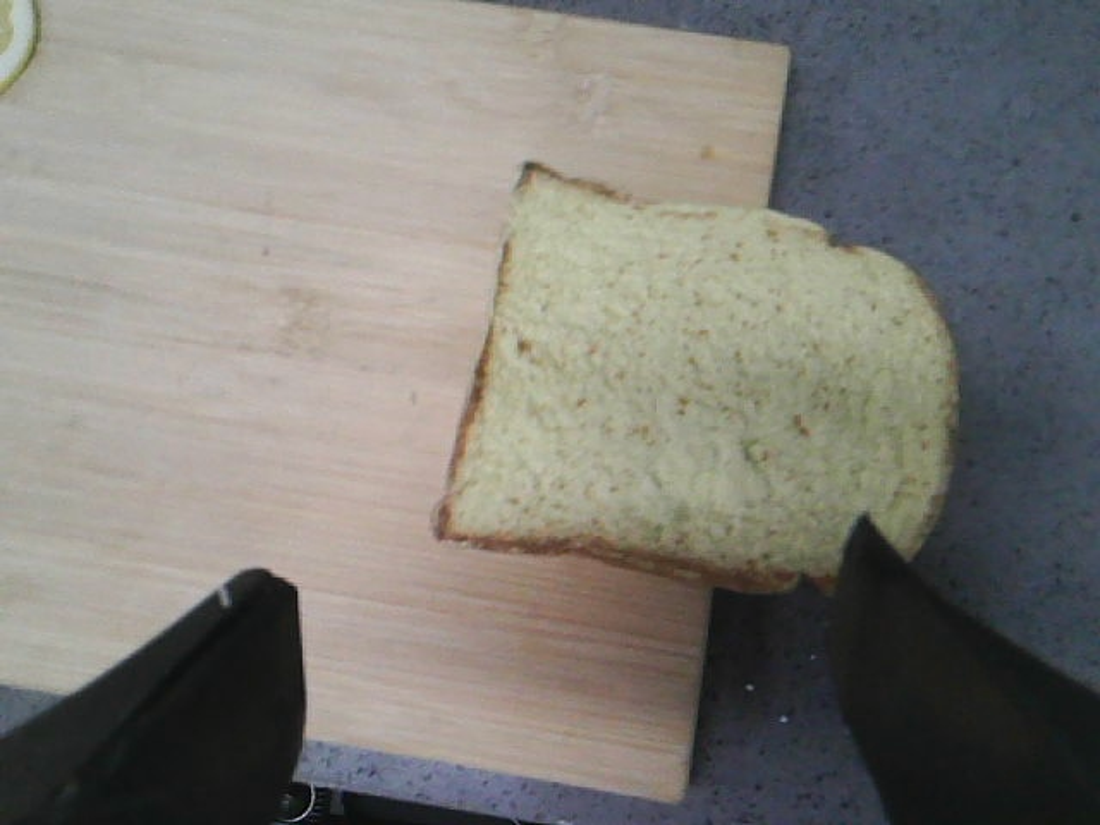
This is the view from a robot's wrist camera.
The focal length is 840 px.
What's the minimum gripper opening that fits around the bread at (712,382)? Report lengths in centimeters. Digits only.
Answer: 13.9
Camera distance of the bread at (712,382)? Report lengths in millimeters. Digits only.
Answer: 251
